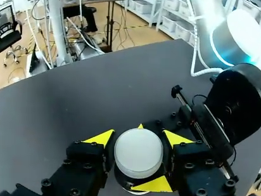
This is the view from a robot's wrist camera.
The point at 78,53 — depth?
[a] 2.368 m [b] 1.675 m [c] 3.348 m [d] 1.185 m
d
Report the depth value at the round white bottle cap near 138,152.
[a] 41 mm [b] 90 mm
b
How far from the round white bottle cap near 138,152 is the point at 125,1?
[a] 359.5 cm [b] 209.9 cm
a
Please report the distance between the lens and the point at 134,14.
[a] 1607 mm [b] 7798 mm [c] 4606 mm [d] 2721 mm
d
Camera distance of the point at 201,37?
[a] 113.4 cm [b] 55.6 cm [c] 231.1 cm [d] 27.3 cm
d
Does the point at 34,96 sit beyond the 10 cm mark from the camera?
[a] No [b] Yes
b
